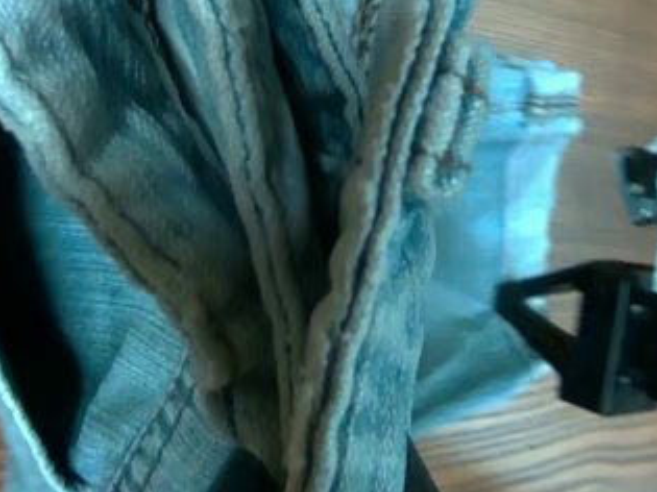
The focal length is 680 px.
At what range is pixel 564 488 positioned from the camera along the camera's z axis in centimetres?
47.7

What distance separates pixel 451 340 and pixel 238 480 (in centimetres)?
32.5

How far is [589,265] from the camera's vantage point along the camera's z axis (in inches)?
13.02

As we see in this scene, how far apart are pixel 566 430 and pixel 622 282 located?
0.206 m

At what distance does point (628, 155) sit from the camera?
1.057 ft

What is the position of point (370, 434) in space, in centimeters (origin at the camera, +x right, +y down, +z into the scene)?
(0.5, 2.1, 7.7)

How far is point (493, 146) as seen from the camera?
372 millimetres

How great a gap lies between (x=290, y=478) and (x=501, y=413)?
38.1 cm

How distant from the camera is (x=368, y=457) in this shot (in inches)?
2.96

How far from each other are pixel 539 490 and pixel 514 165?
0.229 meters

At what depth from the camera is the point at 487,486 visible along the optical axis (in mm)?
437

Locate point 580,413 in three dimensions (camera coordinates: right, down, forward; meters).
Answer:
(0.173, 0.115, 0.470)

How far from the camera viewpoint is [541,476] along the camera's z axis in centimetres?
46.3

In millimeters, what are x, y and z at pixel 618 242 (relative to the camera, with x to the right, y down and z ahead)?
(195, -2, 453)

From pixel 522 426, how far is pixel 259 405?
379 mm

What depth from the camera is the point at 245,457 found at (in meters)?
0.078

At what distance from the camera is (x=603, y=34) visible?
406mm

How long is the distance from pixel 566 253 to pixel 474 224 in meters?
0.088
